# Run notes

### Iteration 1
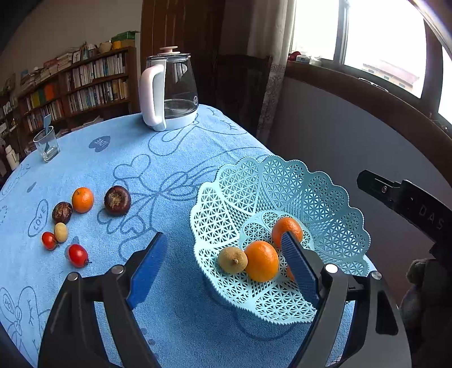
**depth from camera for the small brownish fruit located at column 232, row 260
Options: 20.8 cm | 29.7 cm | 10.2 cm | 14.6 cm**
14.6 cm


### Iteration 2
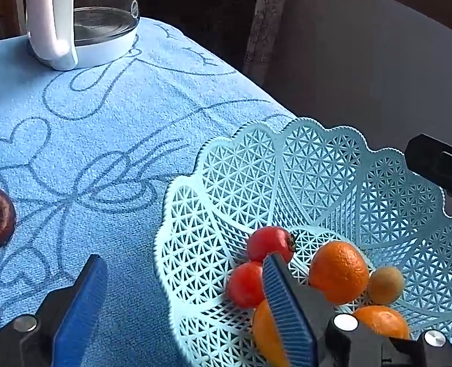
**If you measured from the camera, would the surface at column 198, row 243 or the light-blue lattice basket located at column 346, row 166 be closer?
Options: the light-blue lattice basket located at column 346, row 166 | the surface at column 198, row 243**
the surface at column 198, row 243

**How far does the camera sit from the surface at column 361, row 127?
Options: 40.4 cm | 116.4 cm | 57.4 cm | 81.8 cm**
81.8 cm

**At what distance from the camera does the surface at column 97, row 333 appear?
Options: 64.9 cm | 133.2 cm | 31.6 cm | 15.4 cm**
15.4 cm

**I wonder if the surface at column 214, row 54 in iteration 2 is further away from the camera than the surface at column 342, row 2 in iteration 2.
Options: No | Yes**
Yes

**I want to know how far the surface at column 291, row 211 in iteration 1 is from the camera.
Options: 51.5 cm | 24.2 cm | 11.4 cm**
24.2 cm

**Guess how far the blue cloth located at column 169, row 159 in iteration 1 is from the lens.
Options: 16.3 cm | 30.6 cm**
30.6 cm

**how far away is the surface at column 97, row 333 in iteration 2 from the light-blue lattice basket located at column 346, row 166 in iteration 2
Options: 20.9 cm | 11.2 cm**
20.9 cm

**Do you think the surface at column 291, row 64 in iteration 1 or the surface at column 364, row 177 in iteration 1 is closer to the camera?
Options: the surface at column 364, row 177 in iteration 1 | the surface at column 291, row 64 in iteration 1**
the surface at column 364, row 177 in iteration 1

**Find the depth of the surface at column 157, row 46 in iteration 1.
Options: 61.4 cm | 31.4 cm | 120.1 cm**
120.1 cm

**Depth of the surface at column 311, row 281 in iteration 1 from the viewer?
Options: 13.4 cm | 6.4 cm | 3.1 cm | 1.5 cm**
6.4 cm

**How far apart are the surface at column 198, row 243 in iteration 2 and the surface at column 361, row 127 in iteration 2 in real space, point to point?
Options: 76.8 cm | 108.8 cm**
76.8 cm

